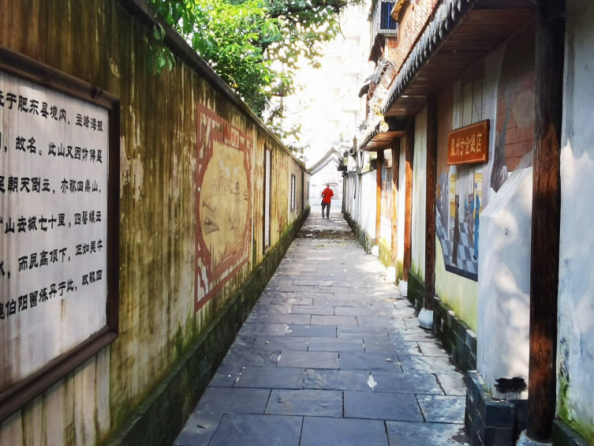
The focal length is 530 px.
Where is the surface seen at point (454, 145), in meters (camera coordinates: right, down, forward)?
(1.88, -0.92, 6.24)

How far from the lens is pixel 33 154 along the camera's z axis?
2.18 meters

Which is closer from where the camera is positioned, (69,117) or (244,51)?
(69,117)

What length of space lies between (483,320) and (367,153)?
14.0 metres

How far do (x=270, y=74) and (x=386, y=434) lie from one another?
6.48 meters

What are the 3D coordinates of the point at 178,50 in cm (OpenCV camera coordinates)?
(-94, -137, 422)

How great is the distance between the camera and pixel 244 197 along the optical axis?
789 centimetres

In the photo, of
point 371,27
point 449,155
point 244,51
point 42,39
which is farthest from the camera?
point 371,27

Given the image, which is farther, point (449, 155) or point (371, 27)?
point (371, 27)

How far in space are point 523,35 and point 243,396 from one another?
13.4 ft

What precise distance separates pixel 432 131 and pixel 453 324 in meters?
2.70

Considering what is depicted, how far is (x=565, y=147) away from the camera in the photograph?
136 inches

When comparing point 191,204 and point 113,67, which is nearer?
point 113,67

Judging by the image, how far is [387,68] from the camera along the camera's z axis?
11.4 metres

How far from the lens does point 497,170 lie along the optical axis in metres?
5.00

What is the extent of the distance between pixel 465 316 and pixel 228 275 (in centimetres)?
285

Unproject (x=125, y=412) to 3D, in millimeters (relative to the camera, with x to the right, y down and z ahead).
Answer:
(-1060, 1169, 3323)

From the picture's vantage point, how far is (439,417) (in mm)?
4647

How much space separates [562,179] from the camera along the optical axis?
11.5ft

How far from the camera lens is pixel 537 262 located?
3.61 m

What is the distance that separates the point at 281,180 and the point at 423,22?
25.5 feet

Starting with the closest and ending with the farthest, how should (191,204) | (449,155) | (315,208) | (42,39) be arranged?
(42,39), (191,204), (449,155), (315,208)

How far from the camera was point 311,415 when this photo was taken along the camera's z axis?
15.3ft
